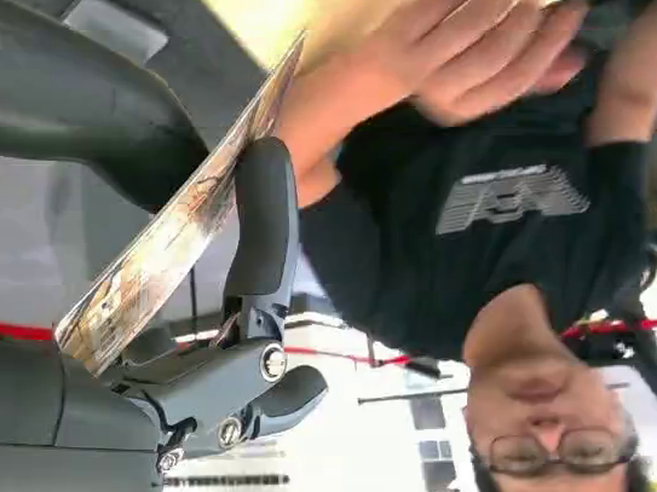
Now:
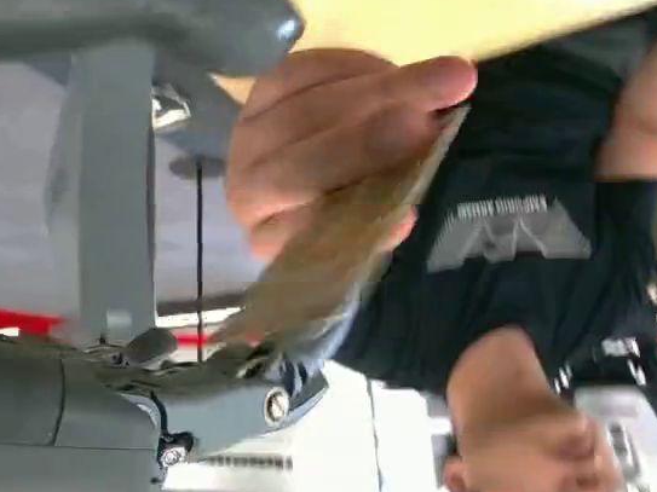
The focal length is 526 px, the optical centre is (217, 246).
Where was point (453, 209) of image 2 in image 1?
[457, 180]
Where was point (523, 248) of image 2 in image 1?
[526, 208]
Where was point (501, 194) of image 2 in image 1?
[501, 165]
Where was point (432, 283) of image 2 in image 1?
[444, 249]
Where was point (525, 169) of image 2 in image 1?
[522, 138]
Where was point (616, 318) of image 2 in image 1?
[616, 272]
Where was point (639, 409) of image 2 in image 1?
[635, 386]
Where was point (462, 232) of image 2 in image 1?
[468, 199]
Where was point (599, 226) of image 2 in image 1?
[594, 186]
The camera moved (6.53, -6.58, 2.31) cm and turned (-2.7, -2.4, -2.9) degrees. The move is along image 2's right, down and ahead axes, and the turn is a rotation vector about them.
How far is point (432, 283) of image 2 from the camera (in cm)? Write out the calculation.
Match in image 1: (444, 249)
Lens distortion: small
Without the rotation = (444, 249) rotated by (2.7, 2.4, 2.9) degrees = (471, 236)
Shift in y = 236 - 283 = -47 px
Pixels from centre = 236 - 246 = -10 px
Depth = (focal length * move down - pixels from centre * move ahead) / shift = (526 * (-6.58) - (-10) * 2.31) / (-47) = (-3461.08 - (-23.1)) / (-47) = -3437.98 / (-47) = 73.1 cm
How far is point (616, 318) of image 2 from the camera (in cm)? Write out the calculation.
Match in image 1: (616, 272)
Lens distortion: small
Without the rotation = (616, 272) rotated by (2.7, 2.4, 2.9) degrees = (650, 269)
Shift in y = 269 - 318 = -49 px
Pixels from centre = 269 - 246 = 23 px
Depth = (focal length * move down - pixels from centre * move ahead) / shift = (526 * (-6.58) - 23 * 2.31) / (-49) = (-3461.08 - 53.13) / (-49) = -3514.21 / (-49) = 71.7 cm
